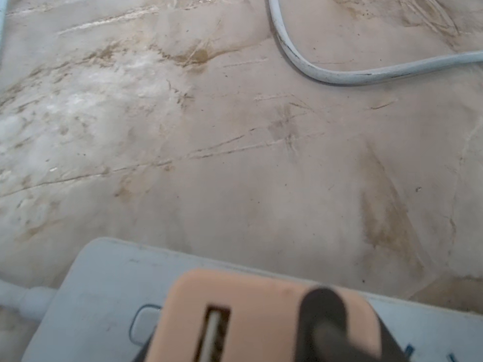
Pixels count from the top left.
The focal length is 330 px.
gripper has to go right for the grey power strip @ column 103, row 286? no
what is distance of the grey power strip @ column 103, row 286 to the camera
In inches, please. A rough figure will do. ~4 inches
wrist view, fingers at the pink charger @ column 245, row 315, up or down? up
